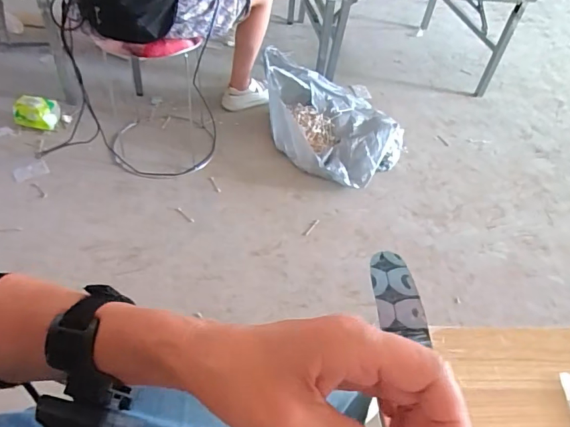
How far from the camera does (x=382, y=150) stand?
1505mm

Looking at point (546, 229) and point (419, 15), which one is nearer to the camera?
point (546, 229)

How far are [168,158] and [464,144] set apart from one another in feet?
3.717

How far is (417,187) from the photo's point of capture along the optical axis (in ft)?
4.941

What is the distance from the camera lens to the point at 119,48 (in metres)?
1.117

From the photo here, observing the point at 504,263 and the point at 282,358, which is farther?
the point at 504,263

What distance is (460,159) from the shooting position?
5.370 ft

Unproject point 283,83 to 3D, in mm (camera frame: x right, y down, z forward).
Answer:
(-5, -483, 1601)

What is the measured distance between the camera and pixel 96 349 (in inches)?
10.19

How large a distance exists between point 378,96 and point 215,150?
0.870 metres

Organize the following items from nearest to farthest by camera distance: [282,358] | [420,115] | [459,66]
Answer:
[282,358]
[420,115]
[459,66]

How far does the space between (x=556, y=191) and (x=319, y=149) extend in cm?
86.8

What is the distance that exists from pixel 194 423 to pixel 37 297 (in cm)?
20.0

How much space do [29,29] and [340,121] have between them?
1.489 m

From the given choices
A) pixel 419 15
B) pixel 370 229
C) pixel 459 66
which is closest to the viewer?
pixel 370 229

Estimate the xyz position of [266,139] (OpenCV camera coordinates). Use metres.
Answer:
(-0.071, -0.279, 1.628)

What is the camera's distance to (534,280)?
126.6cm

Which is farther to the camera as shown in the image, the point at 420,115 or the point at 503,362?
the point at 420,115

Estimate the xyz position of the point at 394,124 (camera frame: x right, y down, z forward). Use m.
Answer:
(0.397, -0.323, 1.573)

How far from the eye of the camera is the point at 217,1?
1.188m

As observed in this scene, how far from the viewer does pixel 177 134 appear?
1587 mm

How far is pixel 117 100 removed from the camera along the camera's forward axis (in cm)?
164.1

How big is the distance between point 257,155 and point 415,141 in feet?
2.028
